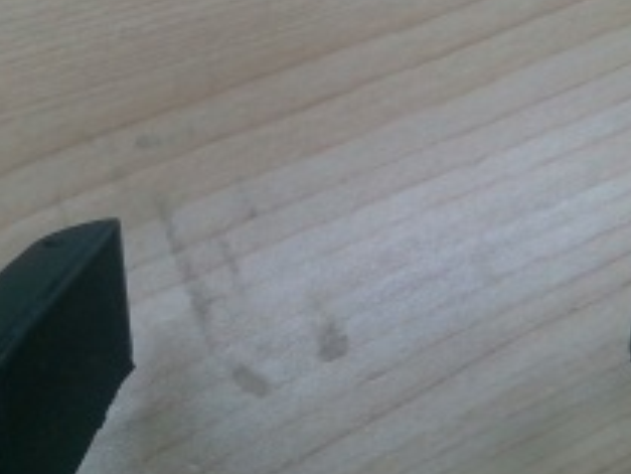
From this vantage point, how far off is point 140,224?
13.3 cm
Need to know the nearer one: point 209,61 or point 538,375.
Point 538,375
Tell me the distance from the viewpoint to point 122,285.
9.6 cm
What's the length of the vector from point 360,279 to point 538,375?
3.9 cm
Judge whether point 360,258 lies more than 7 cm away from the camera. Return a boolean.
True
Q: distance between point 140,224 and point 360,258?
4.5 cm
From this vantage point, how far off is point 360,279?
13.1 cm
